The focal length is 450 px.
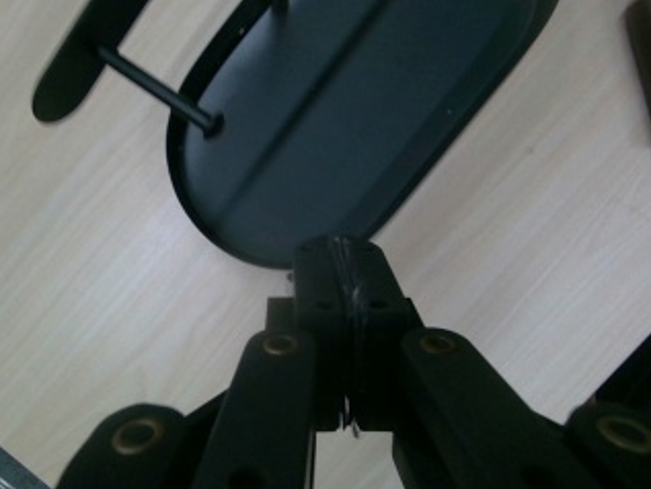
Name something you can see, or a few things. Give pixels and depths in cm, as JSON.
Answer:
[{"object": "rack peg", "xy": [159, 91], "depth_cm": 12.2}, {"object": "tray", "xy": [350, 111], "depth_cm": 30.0}]

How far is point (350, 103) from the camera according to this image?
300mm

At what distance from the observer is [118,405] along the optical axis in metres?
0.311

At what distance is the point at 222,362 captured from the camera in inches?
12.26

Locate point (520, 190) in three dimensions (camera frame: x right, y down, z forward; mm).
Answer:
(132, -37, 314)

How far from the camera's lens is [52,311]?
0.301 metres

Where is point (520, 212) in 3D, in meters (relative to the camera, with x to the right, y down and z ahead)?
(0.133, -0.022, 0.315)

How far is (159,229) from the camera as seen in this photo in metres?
0.300

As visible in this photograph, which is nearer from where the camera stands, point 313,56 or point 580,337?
point 313,56

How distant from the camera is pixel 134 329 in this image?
12.04 inches

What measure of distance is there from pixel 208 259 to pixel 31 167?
13.7cm

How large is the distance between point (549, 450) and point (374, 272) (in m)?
0.050

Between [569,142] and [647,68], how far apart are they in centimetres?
6.2

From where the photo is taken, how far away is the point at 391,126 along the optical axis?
0.303 metres

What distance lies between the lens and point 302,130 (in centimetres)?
29.9

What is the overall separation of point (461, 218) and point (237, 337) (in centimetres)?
17.6

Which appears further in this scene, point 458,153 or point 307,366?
point 458,153

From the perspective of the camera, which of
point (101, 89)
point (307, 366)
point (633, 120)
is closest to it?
point (307, 366)
